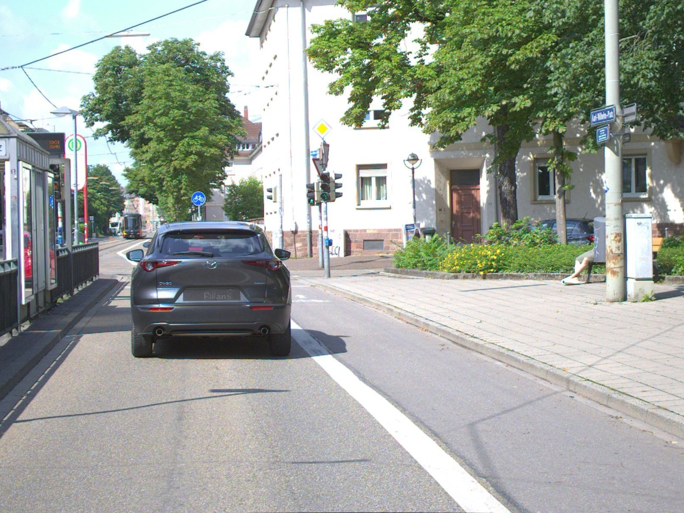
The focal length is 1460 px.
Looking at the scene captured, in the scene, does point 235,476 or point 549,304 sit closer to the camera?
point 235,476

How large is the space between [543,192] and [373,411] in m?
41.7

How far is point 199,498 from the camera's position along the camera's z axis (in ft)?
26.7

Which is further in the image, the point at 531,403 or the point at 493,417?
the point at 531,403

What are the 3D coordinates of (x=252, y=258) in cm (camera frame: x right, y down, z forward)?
(-95, 3, 1569)

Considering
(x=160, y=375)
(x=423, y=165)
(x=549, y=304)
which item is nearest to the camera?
(x=160, y=375)

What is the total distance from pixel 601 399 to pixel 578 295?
12660mm

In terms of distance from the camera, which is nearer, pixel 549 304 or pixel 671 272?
pixel 549 304

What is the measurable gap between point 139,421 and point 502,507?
4.09 m

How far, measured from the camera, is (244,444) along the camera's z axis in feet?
33.0

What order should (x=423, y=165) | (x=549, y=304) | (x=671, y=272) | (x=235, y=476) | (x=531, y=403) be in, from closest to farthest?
(x=235, y=476) < (x=531, y=403) < (x=549, y=304) < (x=671, y=272) < (x=423, y=165)

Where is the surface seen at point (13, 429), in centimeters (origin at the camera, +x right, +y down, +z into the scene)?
(-240, 126, 1072)

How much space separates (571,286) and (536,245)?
7078 millimetres

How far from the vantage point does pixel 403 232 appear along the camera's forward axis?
5473 cm

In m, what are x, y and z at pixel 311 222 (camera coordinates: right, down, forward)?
(-1.18, -1.27, 55.72)

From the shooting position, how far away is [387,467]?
30.2 ft

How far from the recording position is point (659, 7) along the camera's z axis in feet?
88.9

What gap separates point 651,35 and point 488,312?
743cm

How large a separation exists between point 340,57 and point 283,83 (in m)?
13.6

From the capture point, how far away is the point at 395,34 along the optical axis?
51203mm

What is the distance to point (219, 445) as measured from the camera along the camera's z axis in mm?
10100

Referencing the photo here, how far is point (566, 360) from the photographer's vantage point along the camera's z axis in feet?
49.4

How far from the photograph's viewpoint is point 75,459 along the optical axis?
953 centimetres
